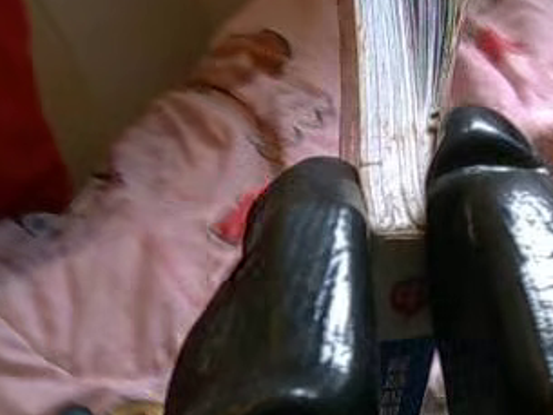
The scene depth at point (258, 151) is 76 centimetres.
Behind point (78, 408), at a greater camera distance, sits point (149, 151), by 32 centimetres.
In camera coordinates, point (165, 182) has a depth of 77 centimetres.
The extra depth of point (38, 247) over point (86, 283) is 22 centimetres.
